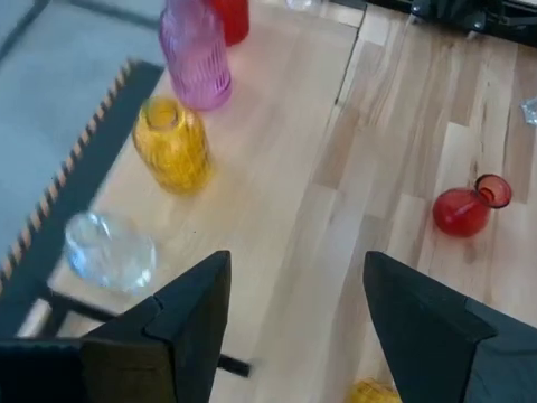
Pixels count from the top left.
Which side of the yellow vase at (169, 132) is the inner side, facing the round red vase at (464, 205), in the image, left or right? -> right
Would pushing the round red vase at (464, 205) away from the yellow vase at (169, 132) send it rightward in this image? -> yes
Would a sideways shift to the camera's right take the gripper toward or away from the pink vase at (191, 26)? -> away from
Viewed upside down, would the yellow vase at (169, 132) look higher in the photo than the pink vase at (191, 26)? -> yes
